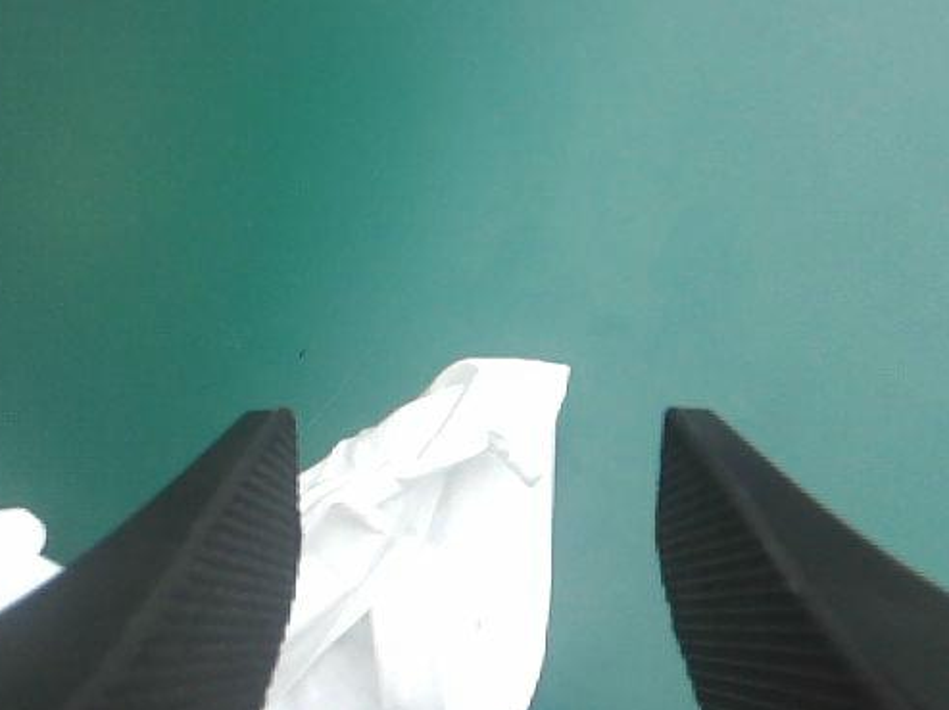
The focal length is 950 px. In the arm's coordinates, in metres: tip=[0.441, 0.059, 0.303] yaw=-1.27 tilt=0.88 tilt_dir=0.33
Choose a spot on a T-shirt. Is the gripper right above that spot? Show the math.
T-shirt: pixel (446, 578)
Spot straight below the gripper: (480, 650)
Offset right in the picture ≈ -0.011 m
Offset up in the picture ≈ 0.021 m
Picture right, in the arm's axes = (cos(yaw), sin(yaw)) = (cos(-1.27), sin(-1.27)) = (0.296, -0.955)
Picture up, in the arm's axes = (-sin(yaw), cos(yaw)) = (0.955, 0.296)
Move = offset right × picture right + offset up × picture up = -0.011 × (0.296, -0.955) + 0.021 × (0.955, 0.296) = (0.017, 0.017) m
New position = tip + move = (0.441, 0.059) + (0.017, 0.017) = (0.458, 0.076) m
Distance to move = √(0.017² + 0.017²) = 0.024 m
Lined up (within 0.02 m)? 0.024 ≥ 0.02, so no
